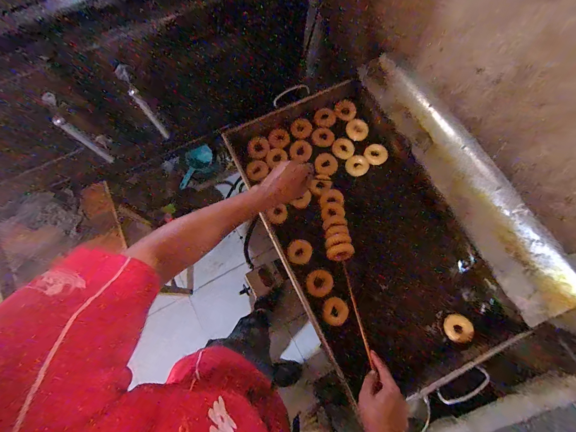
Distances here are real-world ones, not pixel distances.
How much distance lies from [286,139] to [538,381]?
2.964 ft

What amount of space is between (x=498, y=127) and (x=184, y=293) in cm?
151.2

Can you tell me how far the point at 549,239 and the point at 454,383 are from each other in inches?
16.04

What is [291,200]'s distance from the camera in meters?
0.821

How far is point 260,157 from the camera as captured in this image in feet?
2.774

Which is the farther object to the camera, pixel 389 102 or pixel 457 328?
pixel 389 102

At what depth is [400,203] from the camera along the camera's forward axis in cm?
84.4

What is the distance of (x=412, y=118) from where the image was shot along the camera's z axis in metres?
0.800

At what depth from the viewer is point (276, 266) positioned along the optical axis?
36.36 inches

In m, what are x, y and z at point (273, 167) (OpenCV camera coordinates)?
(-0.044, -0.153, 0.851)

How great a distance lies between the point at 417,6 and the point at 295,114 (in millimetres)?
426

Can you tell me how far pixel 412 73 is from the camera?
2.582ft

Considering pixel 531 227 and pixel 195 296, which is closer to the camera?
pixel 531 227

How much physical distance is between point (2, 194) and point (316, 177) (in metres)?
0.690

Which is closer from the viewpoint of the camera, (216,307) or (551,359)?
(551,359)

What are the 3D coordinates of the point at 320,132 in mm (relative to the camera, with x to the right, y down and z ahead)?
(108, -273, 893)

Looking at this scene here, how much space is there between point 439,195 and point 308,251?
41.4 centimetres

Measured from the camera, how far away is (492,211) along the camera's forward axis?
713 mm

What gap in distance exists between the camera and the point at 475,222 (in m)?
0.741

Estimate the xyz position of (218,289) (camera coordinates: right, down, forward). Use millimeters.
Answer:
(-398, 421, 1549)

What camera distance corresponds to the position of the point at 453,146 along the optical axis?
743 mm
